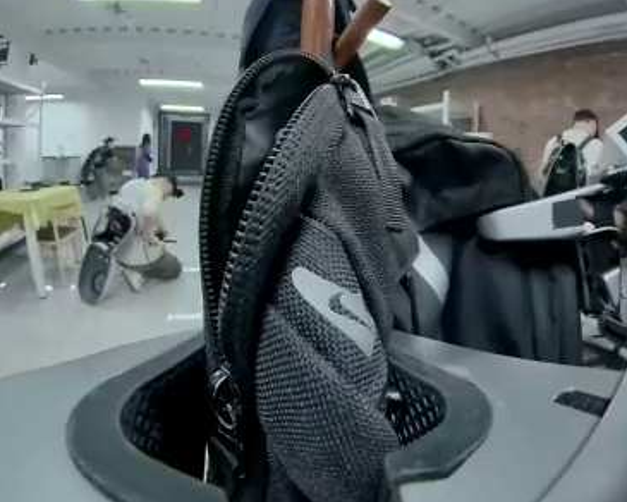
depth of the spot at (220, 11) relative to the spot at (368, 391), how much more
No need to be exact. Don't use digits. Two hundred four centimetres.
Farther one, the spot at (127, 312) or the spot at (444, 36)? The spot at (444, 36).
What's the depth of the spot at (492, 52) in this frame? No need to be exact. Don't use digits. Two hundred seventeen centimetres.
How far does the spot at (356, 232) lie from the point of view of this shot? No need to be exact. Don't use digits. Eight centimetres.
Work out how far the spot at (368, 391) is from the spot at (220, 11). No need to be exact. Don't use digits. Three hundred sixty-four centimetres.
